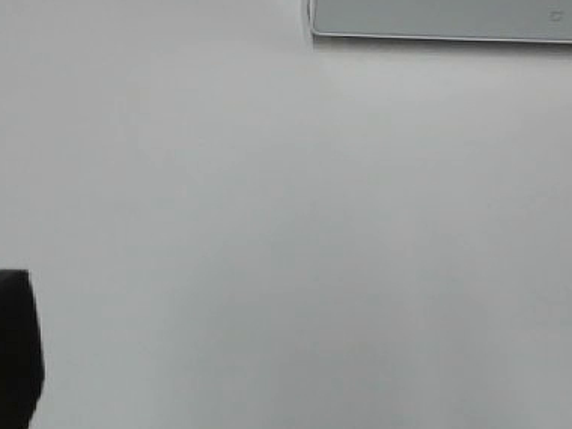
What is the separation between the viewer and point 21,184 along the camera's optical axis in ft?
1.44

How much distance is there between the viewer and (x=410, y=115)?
0.47m

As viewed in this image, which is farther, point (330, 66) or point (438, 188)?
point (330, 66)

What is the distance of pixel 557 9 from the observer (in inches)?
18.20

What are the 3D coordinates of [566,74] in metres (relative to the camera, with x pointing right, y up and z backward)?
(0.191, 0.095, -0.489)

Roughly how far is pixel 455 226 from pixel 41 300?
0.733 feet

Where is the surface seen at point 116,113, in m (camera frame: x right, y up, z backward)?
(-0.106, 0.064, -0.471)

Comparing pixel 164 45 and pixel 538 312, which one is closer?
pixel 538 312

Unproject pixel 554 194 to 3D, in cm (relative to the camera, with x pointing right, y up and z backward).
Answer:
(15.9, 1.1, -43.2)

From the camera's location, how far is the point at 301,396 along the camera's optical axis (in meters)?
0.37

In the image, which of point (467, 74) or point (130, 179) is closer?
point (130, 179)

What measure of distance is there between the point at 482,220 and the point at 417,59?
136 millimetres

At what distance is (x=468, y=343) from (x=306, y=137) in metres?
0.16

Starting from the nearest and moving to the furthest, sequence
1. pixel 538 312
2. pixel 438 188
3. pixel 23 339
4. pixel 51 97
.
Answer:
pixel 23 339
pixel 538 312
pixel 438 188
pixel 51 97

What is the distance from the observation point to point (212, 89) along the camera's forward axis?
1.584ft

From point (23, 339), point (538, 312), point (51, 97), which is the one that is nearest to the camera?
point (23, 339)

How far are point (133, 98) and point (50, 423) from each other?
0.20 meters

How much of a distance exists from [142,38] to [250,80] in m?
0.09

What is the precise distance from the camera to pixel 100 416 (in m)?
0.36

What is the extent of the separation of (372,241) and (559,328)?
10.7cm

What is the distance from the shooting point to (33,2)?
53.3 centimetres

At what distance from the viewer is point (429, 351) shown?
37.8cm

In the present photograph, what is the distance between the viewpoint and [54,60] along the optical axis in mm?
499
